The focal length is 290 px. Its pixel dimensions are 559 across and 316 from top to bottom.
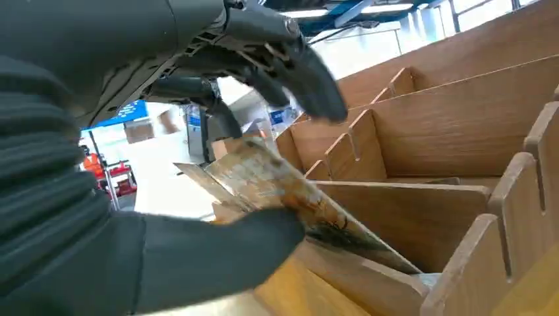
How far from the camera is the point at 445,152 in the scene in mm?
155

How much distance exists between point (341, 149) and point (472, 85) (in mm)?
74

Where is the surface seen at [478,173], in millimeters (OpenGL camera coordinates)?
(99, -5, -145)

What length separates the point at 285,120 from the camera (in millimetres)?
1016

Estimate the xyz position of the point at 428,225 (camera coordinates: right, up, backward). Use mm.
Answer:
(49, -21, -97)

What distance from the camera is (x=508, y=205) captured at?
0.245 feet

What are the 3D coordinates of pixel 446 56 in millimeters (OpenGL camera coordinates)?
(104, 69, -182)

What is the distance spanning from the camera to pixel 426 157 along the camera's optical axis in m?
0.166

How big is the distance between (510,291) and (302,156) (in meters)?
0.201

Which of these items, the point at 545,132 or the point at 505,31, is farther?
the point at 505,31

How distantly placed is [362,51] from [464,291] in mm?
524

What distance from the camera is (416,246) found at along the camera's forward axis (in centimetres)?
10.6

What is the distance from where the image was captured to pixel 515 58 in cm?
15.3

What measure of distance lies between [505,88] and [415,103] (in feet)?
0.142

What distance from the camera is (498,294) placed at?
74 millimetres

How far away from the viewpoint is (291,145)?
0.270 m

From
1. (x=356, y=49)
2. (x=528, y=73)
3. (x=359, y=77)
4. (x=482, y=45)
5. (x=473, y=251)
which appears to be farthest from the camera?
(x=356, y=49)

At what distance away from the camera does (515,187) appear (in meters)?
0.076

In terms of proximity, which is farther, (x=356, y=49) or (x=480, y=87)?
(x=356, y=49)

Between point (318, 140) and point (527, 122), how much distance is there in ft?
0.470

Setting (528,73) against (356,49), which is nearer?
(528,73)

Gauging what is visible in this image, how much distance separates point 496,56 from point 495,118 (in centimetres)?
5.4

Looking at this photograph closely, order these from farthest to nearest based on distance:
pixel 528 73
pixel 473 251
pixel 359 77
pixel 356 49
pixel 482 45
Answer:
1. pixel 356 49
2. pixel 359 77
3. pixel 482 45
4. pixel 528 73
5. pixel 473 251
